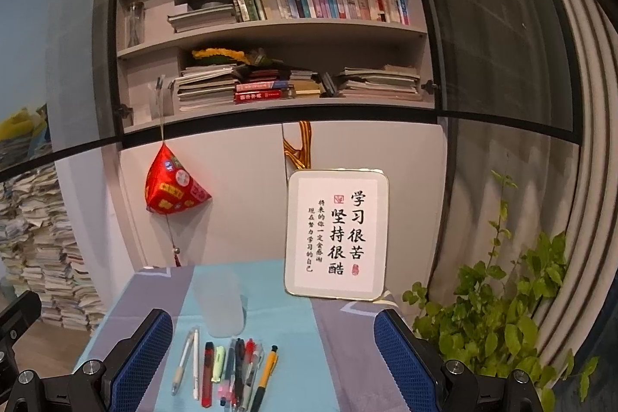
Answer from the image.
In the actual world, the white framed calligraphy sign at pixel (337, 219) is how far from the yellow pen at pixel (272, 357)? ~0.269 metres
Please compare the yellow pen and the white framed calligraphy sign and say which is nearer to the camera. It's the yellow pen.
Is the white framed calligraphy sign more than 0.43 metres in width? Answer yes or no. no
